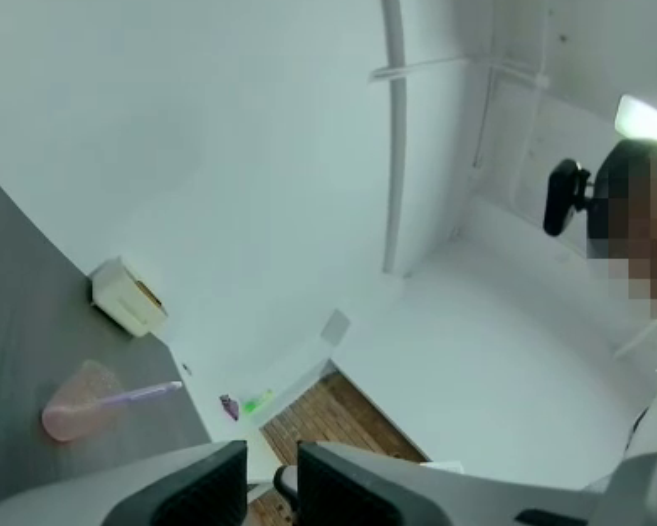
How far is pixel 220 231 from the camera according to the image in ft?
2.564

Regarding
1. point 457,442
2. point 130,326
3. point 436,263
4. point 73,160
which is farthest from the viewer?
point 436,263

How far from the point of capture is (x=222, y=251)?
818 millimetres

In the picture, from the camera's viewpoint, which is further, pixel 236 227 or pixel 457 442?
pixel 457 442

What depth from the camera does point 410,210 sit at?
1520 millimetres

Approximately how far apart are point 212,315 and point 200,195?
18.61 inches

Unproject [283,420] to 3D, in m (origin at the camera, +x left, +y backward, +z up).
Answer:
(0.258, -1.398, -1.008)

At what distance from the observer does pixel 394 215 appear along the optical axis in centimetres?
148.2

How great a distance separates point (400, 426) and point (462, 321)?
85.8 cm

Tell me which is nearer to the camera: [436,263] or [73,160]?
[73,160]

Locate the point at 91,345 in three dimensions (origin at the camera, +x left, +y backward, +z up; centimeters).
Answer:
(46.3, -34.3, -14.4)

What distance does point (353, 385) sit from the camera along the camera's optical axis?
58.54 inches

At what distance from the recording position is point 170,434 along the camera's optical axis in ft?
1.300

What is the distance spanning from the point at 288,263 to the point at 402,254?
0.945 m

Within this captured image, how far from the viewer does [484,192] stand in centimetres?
202.1

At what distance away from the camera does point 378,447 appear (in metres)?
1.244

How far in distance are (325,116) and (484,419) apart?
1.706 metres

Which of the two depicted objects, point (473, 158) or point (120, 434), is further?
point (473, 158)

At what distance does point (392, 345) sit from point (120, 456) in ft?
5.311

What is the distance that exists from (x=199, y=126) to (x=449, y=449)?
1796 mm

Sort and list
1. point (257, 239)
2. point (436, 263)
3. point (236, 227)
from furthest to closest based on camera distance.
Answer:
point (436, 263), point (257, 239), point (236, 227)

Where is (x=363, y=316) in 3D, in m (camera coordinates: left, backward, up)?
(-0.241, -1.688, -0.351)

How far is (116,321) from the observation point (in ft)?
1.631
